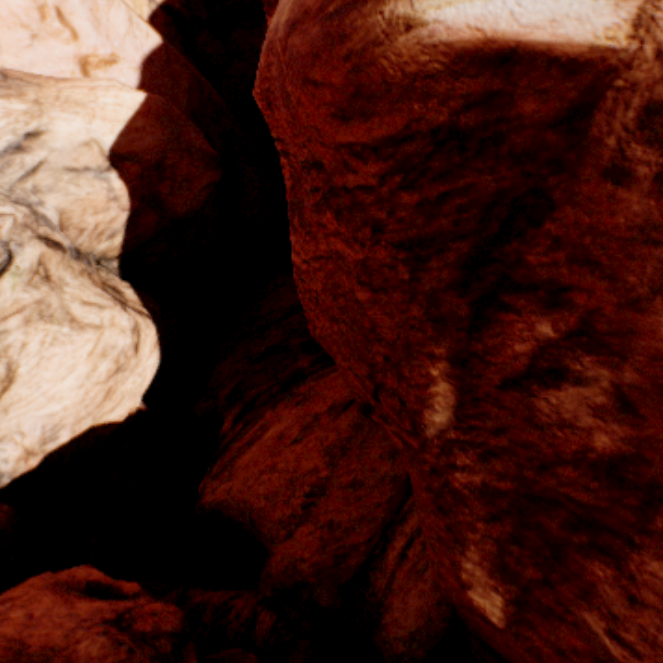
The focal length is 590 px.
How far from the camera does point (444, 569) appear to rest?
717 centimetres

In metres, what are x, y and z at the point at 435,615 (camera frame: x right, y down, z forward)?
(1.87, 5.08, 11.66)

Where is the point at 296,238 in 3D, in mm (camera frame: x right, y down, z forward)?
(-512, -1363, 8350)

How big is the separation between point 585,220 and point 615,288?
515mm

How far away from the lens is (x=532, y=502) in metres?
5.78

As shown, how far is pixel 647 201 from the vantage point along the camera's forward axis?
3828mm

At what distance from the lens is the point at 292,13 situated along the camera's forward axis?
658cm

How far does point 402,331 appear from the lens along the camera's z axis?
248 inches

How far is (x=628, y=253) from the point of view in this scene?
4025 mm

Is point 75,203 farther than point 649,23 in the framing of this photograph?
Yes

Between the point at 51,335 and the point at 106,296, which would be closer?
the point at 51,335

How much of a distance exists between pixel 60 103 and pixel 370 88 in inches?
314

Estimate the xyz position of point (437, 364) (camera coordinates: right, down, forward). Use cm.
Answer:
(102, 28, 590)

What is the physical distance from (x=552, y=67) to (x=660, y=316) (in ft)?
6.08

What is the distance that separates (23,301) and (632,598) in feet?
30.5

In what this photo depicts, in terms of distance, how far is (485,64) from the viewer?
172 inches

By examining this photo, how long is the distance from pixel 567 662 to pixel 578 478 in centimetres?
223

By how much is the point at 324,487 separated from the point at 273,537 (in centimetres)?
156

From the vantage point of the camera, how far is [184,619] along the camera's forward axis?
358 inches

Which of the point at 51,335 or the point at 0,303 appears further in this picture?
the point at 51,335

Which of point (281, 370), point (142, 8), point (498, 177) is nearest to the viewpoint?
point (498, 177)

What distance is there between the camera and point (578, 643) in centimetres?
593

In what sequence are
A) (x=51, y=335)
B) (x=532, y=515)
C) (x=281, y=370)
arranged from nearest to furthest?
(x=532, y=515) → (x=51, y=335) → (x=281, y=370)
